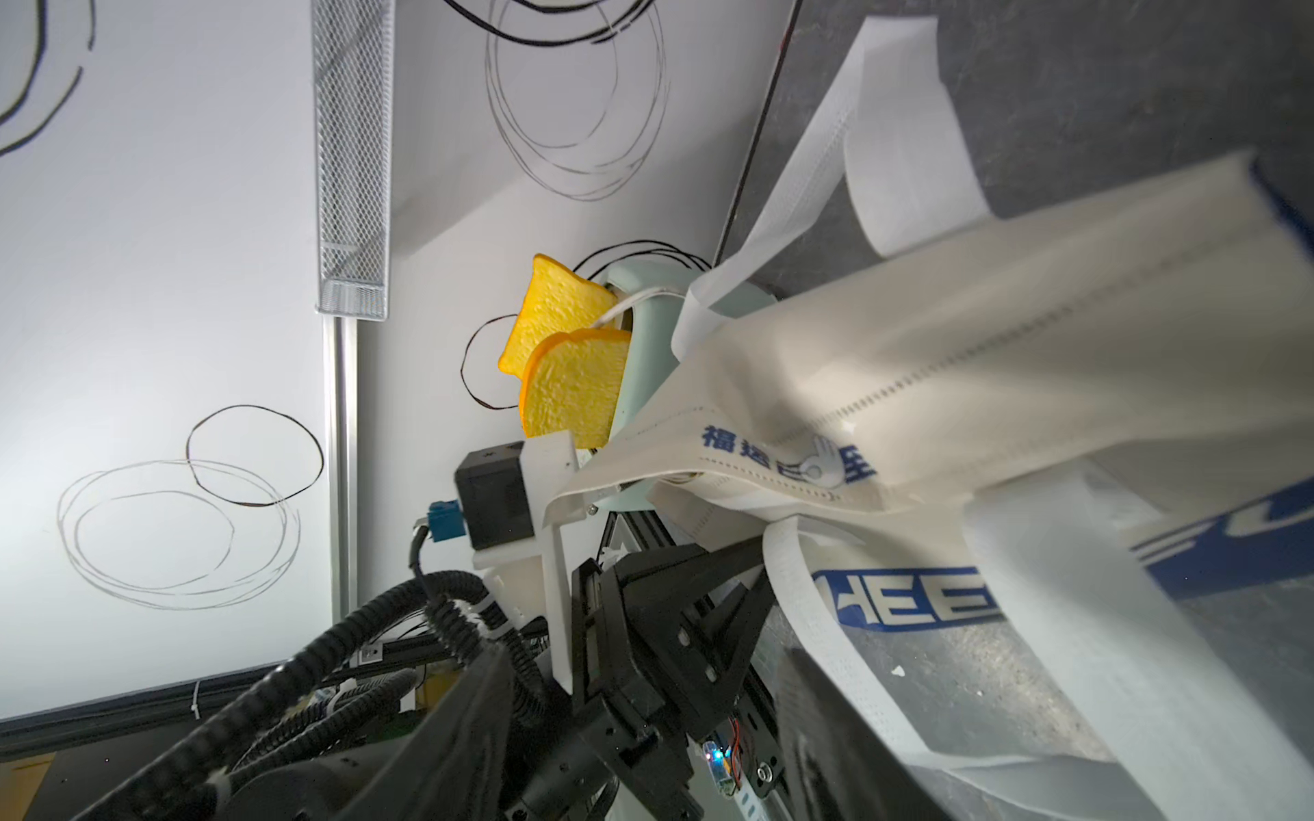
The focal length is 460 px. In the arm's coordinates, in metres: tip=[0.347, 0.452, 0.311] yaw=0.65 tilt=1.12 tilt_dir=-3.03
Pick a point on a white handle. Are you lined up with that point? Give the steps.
White handle: pixel (1065, 625)
Going straight down, the gripper lands at: (1145, 522)
Gap right in the picture ≈ 0.042 m, after correcting for the viewing angle (in raw pixels, the point is left of the landing spot)
Gap up in the picture ≈ 0.009 m, after correcting for the viewing angle (in raw pixels, the point is below the landing spot)
Picture right, in the arm's axes = (cos(yaw), sin(yaw)) = (cos(0.65), sin(0.65)) = (0.796, 0.605)
Picture up, in the arm's axes = (-sin(yaw), cos(yaw)) = (-0.605, 0.796)
Move = gap right × picture right + gap up × picture up = 0.042 × (0.796, 0.605) + 0.009 × (-0.605, 0.796) = (0.028, 0.033) m
Goal = tip + move = (0.347, 0.452) + (0.028, 0.033) = (0.375, 0.485) m
Distance to move = √(0.028² + 0.033²) = 0.043 m
Lined up (within 0.02 m)? 0.043 ≥ 0.02, so no
